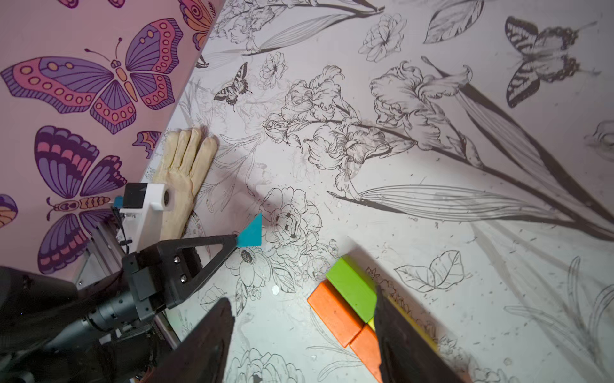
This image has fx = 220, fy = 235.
Is the green block @ (346, 275) on the left or right of the gripper as seen in the photo? Tell me briefly.

From what I can see, right.

Robot, how far forward along the gripper's axis is the green block @ (346, 275) from your fingertips in cm? A rough figure will do. Tell me briefly.

Estimated 11 centimeters.

